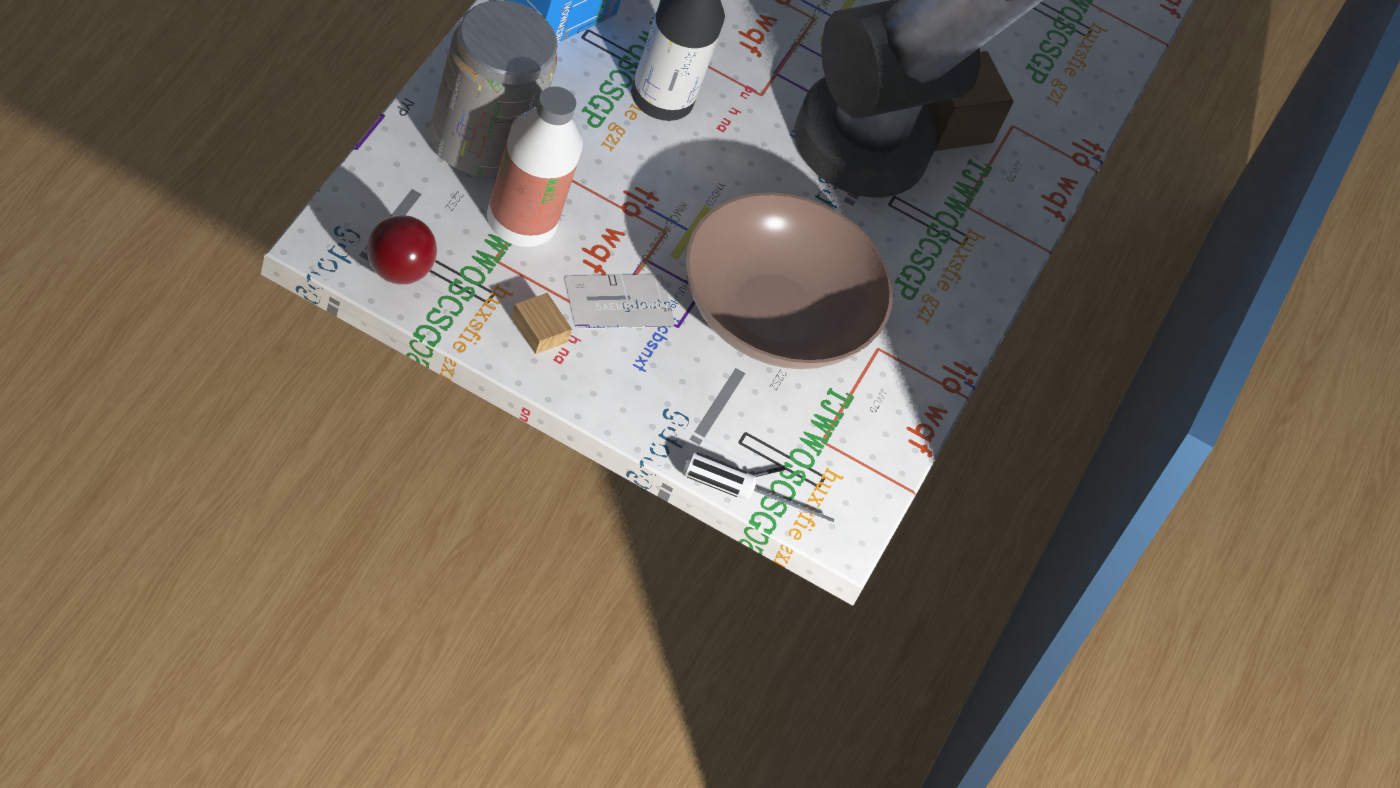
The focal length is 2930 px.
the point at (916, 174) z-depth: 2.57 meters
the card at (619, 301) z-depth: 2.44 meters
the screwdriver at (731, 480) z-depth: 2.33 meters
the point at (675, 12) z-depth: 2.48 meters
